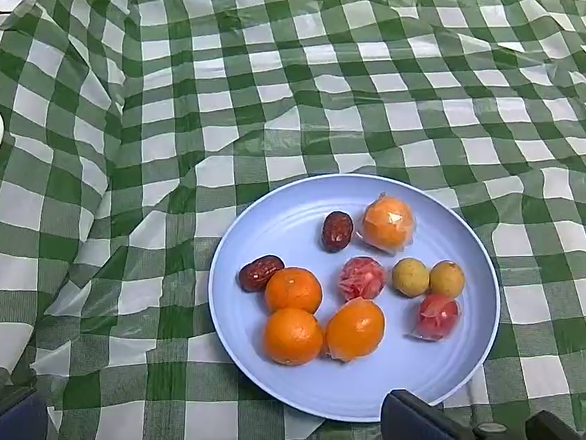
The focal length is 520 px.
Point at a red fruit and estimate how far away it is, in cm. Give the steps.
Location: (361, 277)
Opposite edges: (339, 278), (385, 278)
Size in pixels = 385 - 339 = 46 px
Real size ≈ 3.1 cm
Depth = focal length · real size / size in pixels = 520 · 3.1 / 46 = 35.0 cm
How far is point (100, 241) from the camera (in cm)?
39.6
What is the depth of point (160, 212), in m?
0.408
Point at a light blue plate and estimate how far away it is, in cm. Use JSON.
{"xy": [285, 221], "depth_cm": 38.7}
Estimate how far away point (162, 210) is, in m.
0.410
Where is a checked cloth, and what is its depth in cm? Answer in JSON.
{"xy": [518, 14], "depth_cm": 50.1}
